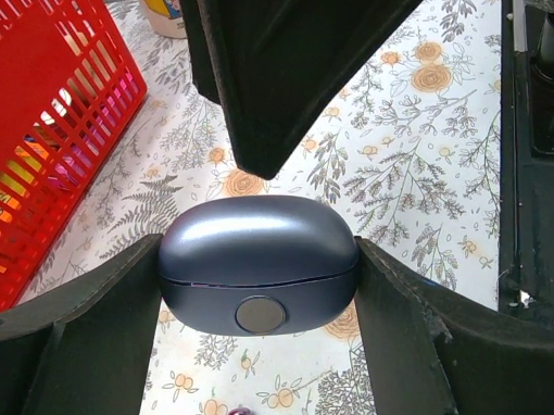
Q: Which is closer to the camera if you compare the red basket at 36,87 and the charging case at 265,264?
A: charging case
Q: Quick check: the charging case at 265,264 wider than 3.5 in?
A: No.
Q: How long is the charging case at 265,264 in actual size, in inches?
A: 2.3
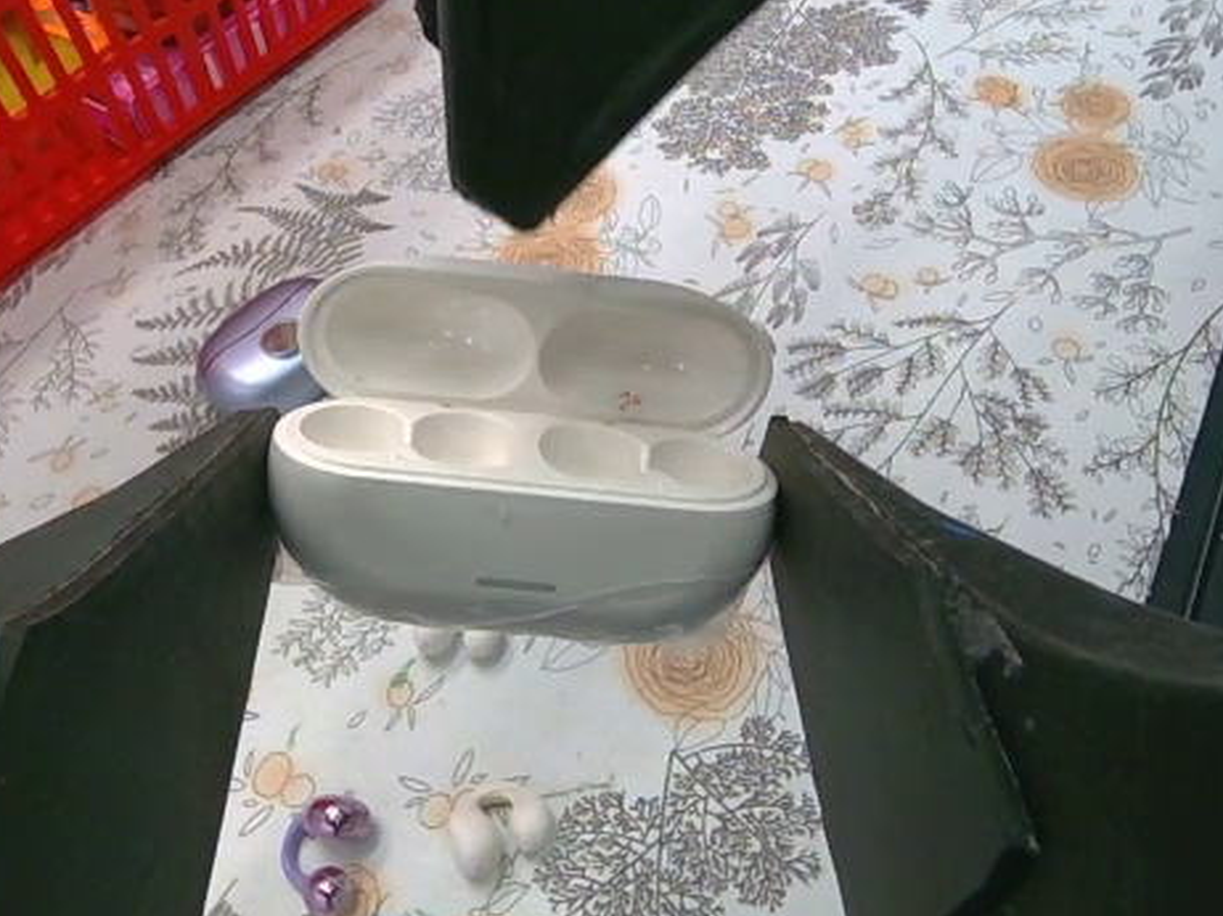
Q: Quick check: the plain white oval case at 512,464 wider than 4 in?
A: No.
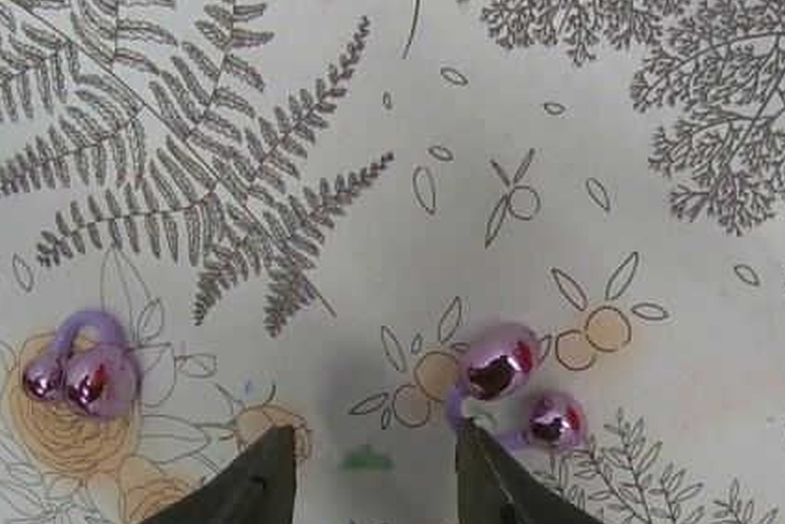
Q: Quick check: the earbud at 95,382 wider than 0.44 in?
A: Yes.
